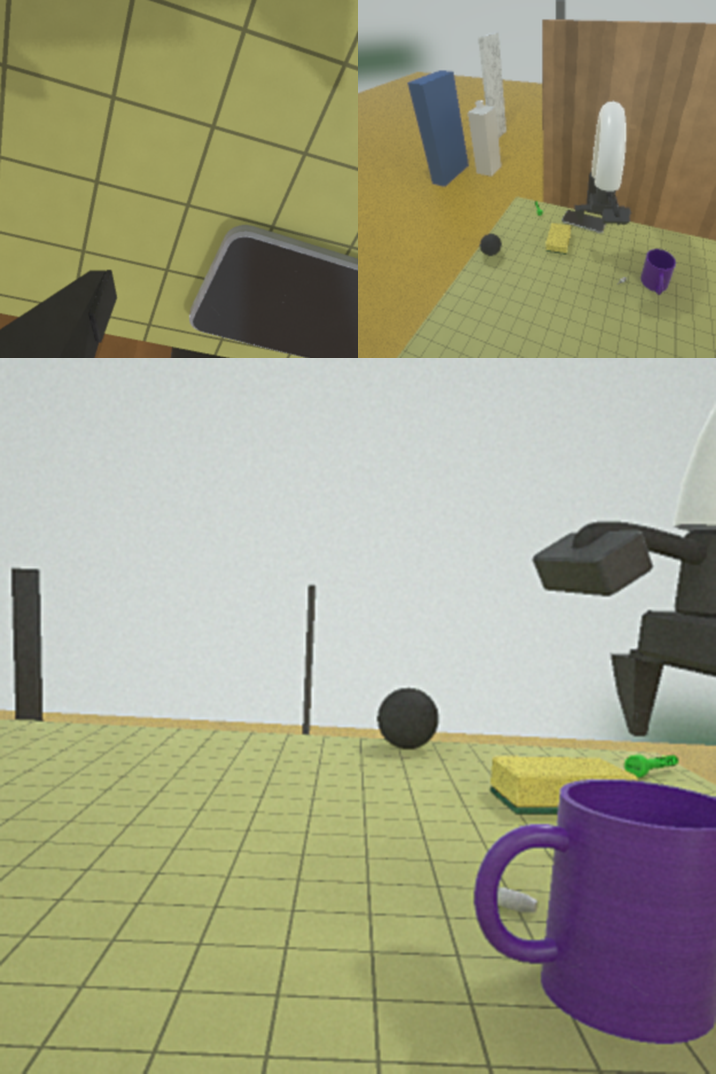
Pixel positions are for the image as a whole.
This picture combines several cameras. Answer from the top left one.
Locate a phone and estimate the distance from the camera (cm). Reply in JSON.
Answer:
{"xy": [327, 306], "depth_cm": 23.2}

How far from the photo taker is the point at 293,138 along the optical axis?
195 millimetres

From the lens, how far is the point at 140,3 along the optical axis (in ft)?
0.57

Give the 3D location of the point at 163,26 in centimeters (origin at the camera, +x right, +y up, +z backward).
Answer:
(-0.5, 5.6, -17.8)

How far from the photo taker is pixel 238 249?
21.8cm

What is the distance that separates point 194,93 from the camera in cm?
19.0

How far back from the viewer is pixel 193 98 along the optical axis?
0.19 metres

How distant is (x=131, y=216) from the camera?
8.81 inches

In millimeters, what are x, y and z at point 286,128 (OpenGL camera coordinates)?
(45, 21, -193)

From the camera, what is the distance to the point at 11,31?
18.5 centimetres

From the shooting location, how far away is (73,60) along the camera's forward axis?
0.19m
